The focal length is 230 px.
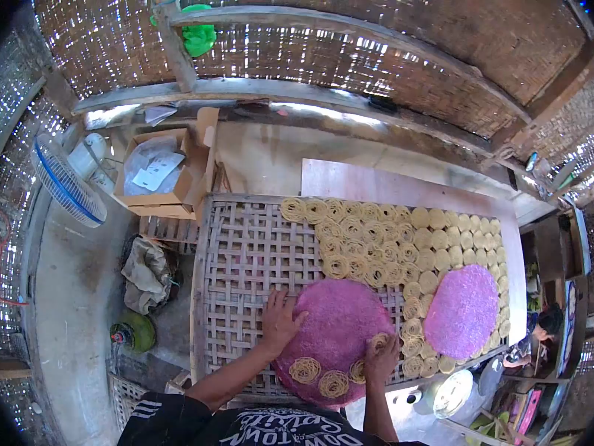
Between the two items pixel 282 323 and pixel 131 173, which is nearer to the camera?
pixel 282 323

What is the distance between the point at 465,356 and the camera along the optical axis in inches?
20.43

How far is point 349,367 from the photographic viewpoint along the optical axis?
0.501 metres

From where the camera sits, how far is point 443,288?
23.70 inches

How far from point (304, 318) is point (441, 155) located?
33.03 inches

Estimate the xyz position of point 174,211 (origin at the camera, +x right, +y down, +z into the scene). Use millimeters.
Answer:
(-442, -41, 739)

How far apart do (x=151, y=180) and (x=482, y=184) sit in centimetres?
147.7

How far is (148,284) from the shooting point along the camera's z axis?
39.99 inches

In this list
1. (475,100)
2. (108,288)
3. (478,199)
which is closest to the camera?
(475,100)

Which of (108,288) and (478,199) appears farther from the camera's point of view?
(108,288)

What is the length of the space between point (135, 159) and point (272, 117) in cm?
51.9

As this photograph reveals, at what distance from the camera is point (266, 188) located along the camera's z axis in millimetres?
1136

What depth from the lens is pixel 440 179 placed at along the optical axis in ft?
2.920

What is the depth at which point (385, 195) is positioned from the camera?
746 mm

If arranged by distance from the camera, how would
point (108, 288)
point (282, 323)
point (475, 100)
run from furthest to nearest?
point (108, 288) > point (475, 100) > point (282, 323)

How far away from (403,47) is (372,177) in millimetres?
463

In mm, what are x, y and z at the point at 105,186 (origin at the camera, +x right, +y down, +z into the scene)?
(-651, -120, 563)

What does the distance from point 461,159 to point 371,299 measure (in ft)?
2.467

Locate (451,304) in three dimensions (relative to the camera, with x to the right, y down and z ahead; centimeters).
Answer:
(50.6, 27.0, 58.6)

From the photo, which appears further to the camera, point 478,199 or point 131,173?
point 478,199

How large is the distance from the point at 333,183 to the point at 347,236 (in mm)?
188

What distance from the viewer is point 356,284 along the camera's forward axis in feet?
1.967

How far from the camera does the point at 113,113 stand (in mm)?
638
